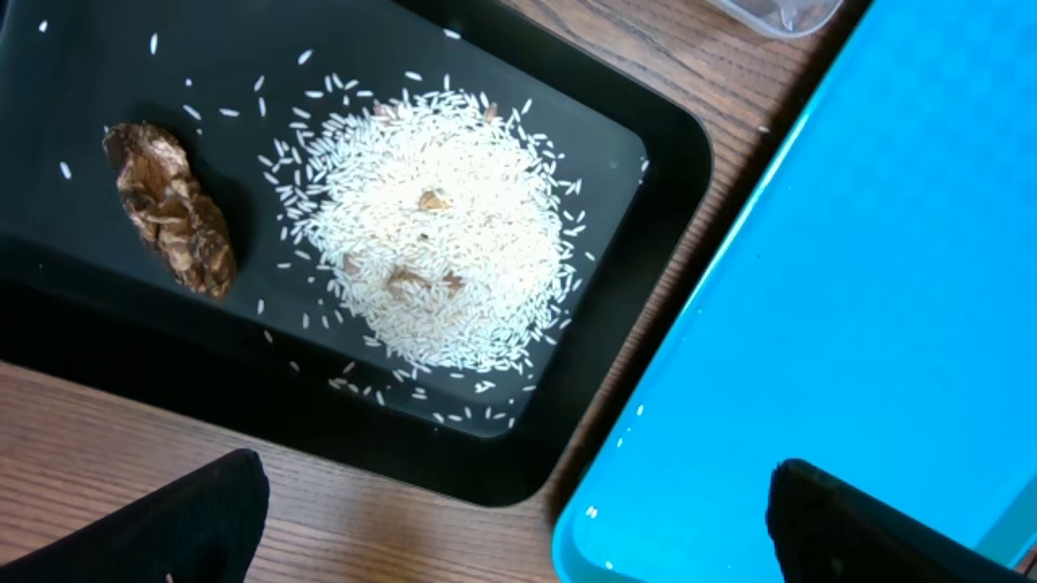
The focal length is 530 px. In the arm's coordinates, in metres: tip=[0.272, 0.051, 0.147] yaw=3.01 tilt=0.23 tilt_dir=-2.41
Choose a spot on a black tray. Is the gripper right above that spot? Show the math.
Black tray: at (106, 326)
Going straight down, the gripper lands at: (468, 279)
Gap right in the picture ≈ -0.152 m
Gap up in the picture ≈ -0.016 m
Picture right, in the arm's axes = (cos(yaw), sin(yaw)) = (cos(3.01), sin(3.01)) = (-0.991, 0.131)
Picture up, in the arm's axes = (-sin(yaw), cos(yaw)) = (-0.131, -0.991)
Move = gap right × picture right + gap up × picture up = -0.152 × (-0.991, 0.131) + (-0.016) × (-0.131, -0.991) = (0.153, -0.004) m
Target = tip + move = (0.272, 0.051) + (0.153, -0.004) = (0.425, 0.047) m
Distance to move = √(0.153² + (-0.004)²) = 0.153 m
Lined up (within 0.02 m)? 0.153 ≥ 0.02, so no
